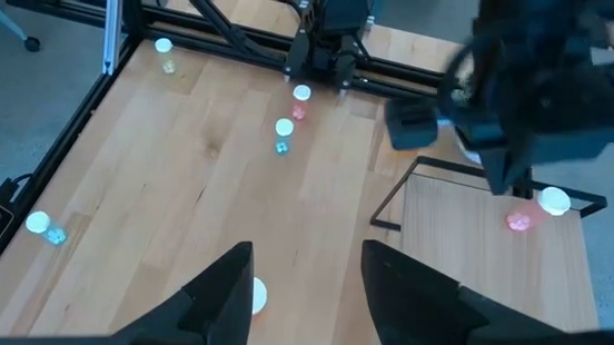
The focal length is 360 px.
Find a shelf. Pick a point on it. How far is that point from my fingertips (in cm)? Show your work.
Where the fingertips would meet: at (308, 260), depth ~ 10.9 cm
Shelf: at (477, 240), depth ~ 38.3 cm
Ahead = object depth - fingertip depth = 38.3 - 10.9 = 27.4 cm
Right of the fingertips ~ 20.7 cm
Down from the fingertips ~ 2.6 cm
Total distance = sqrt(ahead**2 + right**2 + down**2) = sqrt(27.4**2 + 20.7**2 + 2.6**2) = 34.4 cm
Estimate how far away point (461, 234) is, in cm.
38.5
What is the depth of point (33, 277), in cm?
48.7
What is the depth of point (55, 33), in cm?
182.7
